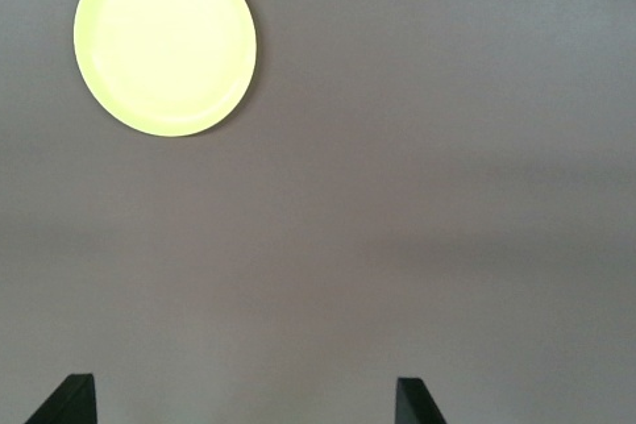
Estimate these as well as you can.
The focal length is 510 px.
Horizontally, the yellow plate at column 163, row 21 is offset from the gripper to the left.
The camera sees the yellow plate at a depth of 52.0cm.
